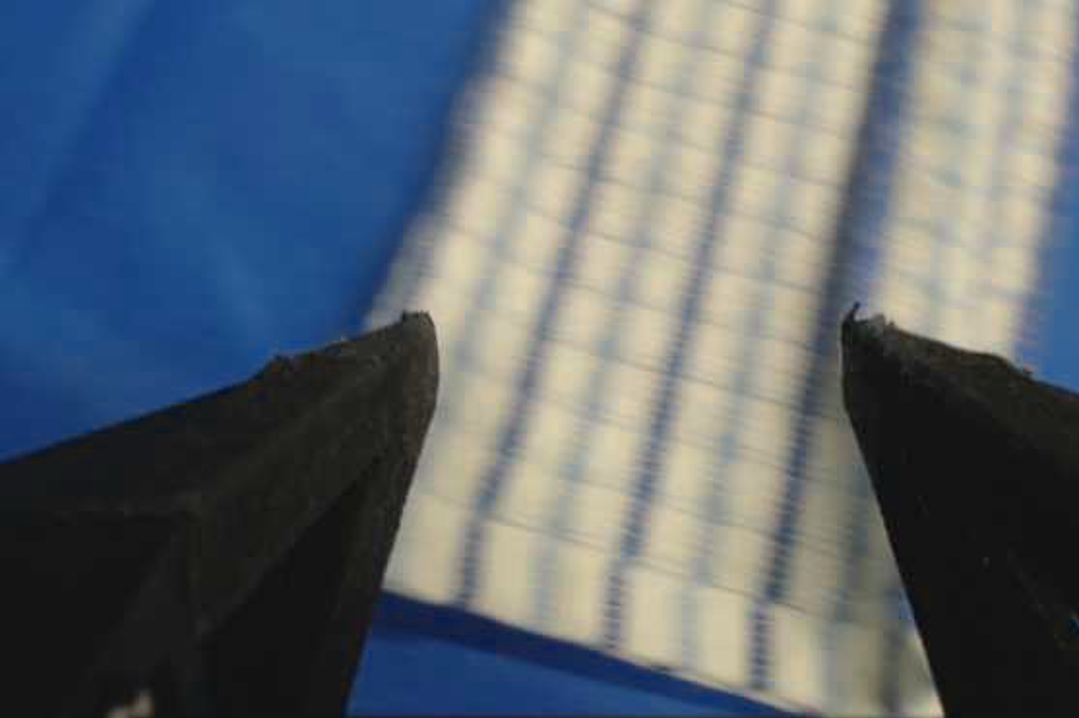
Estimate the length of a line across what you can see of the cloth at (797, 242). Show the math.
Physical size ≈ 13.0 cm
Edges: (452, 155), (1034, 302)
Size in pixels = √((1034 - 452)² + (302 - 155)²) = 600 px
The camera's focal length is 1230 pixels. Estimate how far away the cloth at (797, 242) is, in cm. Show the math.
Distance = focal length · physical size / size in pixels = 1230 · 13.0 / 600 = 26.6 cm
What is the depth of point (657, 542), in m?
0.236
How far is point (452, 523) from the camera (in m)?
0.233
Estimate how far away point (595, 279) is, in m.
0.258
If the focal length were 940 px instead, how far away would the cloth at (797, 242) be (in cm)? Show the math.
Distance = focal length · physical size / size in pixels = 940 · 13.0 / 600 = 20.4 cm
